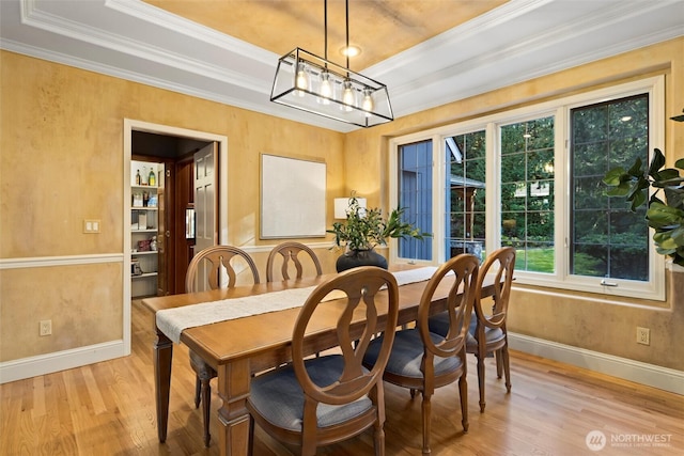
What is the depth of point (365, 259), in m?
2.33
